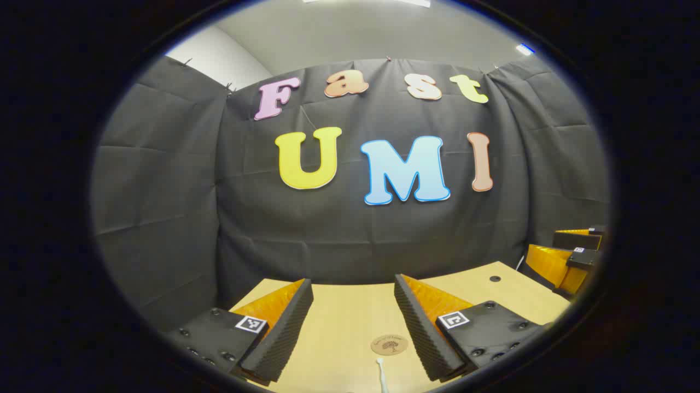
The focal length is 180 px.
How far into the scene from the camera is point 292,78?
70.2cm

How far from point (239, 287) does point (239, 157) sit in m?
0.86

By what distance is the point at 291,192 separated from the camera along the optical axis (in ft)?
2.44

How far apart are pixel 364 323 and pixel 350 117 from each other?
0.88 metres

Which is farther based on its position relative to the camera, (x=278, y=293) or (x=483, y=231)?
(x=483, y=231)

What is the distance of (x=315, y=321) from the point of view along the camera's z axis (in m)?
0.42

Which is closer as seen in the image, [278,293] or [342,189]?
[278,293]

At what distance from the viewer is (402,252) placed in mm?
707

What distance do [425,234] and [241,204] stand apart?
896 millimetres

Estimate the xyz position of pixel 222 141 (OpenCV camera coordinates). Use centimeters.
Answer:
(-74.1, -39.8, 76.1)

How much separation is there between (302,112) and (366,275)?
0.91 metres

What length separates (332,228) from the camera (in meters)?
0.74

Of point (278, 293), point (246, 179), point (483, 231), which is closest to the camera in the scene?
point (278, 293)

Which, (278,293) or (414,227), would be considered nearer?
(278,293)

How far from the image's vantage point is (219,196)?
2.578ft

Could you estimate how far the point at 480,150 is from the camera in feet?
1.98

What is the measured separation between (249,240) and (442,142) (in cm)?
107.2

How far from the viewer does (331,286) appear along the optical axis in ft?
2.11

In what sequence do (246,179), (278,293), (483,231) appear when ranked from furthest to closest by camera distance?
(246,179) > (483,231) > (278,293)

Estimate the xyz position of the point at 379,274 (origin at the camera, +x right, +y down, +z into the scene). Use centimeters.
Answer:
(13.5, 38.0, 72.5)

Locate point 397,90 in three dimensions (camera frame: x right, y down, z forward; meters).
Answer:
(0.228, -0.600, 0.657)

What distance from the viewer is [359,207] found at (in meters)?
0.72

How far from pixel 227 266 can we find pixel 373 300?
2.778 ft
